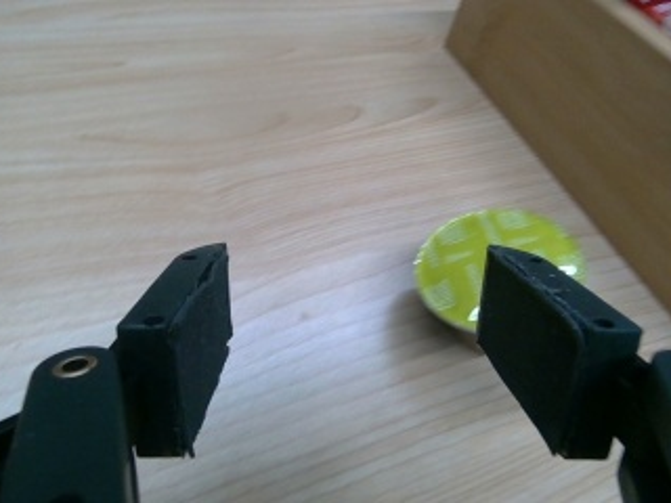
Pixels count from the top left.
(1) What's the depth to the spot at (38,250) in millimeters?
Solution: 166 mm.
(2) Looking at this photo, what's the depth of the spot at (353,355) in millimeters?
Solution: 166 mm.
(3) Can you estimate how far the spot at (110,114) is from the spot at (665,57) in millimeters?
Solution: 241 mm.
